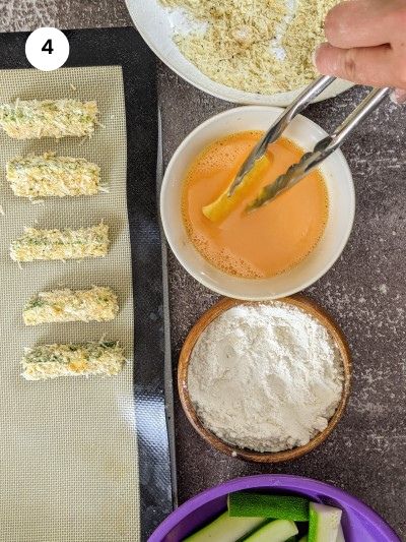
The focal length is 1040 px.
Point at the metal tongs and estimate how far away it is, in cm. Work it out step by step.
Location: (319, 146)
Edge pixels: (229, 195), (386, 87)
Span in pixels = sqrt((386 - 229)**2 + (195 - 87)**2) = 191 px
True span ~ 13.5 cm
Depth = focal length * true span / span in pixels = 1040 * 13.5 / 191 = 73.5 cm
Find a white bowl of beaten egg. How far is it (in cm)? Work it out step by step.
Location: (262, 232)
Edge pixels: (173, 159), (337, 256)
Span in pixels = sqrt((337 - 173)**2 + (256 - 159)**2) = 191 px
True span ~ 14.9 cm
Depth = focal length * true span / span in pixels = 1040 * 14.9 / 191 = 81.1 cm
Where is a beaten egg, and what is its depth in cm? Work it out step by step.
Location: (261, 226)
Edge pixels: (190, 167), (311, 250)
Span in pixels = sqrt((311 - 190)**2 + (250 - 167)**2) = 147 px
True span ~ 11.5 cm
Depth = focal length * true span / span in pixels = 1040 * 11.5 / 147 = 81.4 cm
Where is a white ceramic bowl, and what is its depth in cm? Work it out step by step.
Location: (321, 250)
Edge pixels: (173, 157), (339, 254)
Span in pixels = sqrt((339 - 173)**2 + (254 - 157)**2) = 192 px
True span ~ 14.8 cm
Depth = focal length * true span / span in pixels = 1040 * 14.8 / 192 = 80.2 cm
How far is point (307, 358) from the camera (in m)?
0.813
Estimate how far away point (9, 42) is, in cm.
83.0
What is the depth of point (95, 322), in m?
0.844
